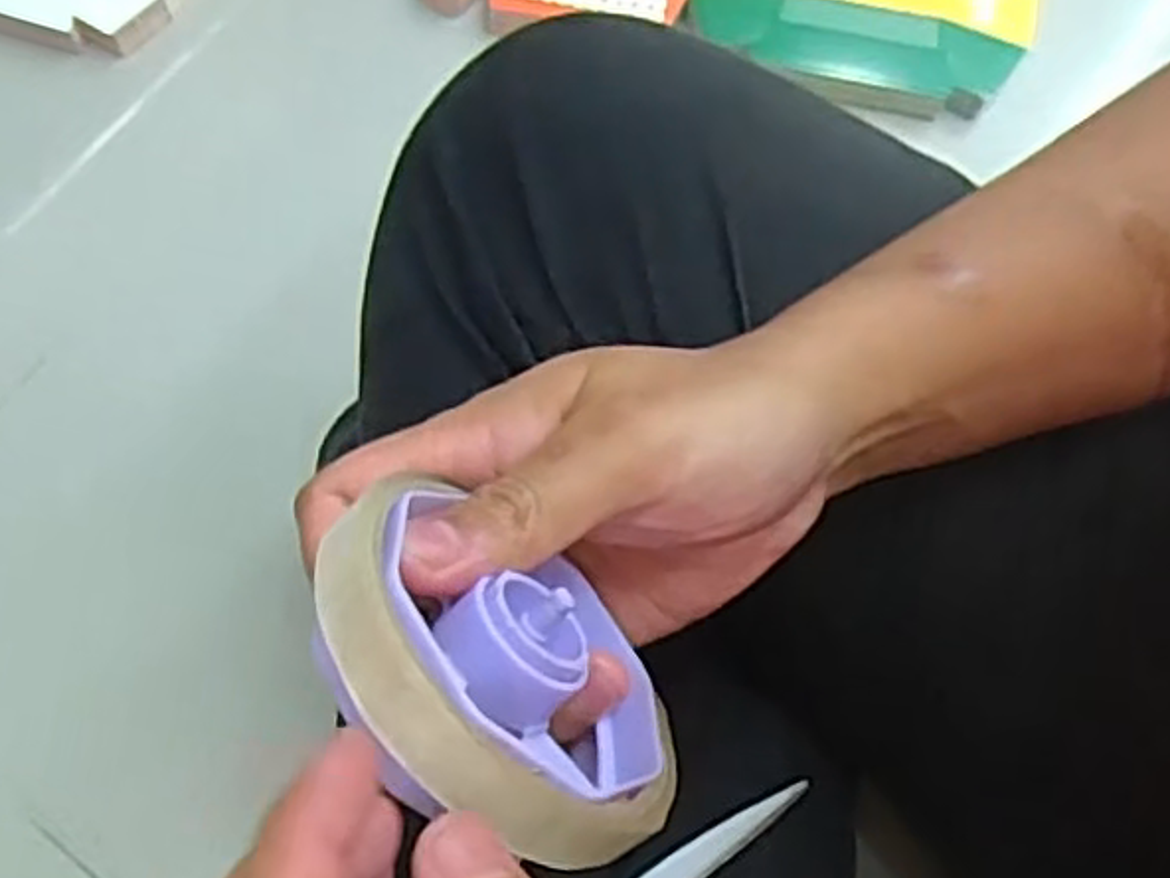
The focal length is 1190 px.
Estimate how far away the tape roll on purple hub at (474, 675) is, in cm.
23.6
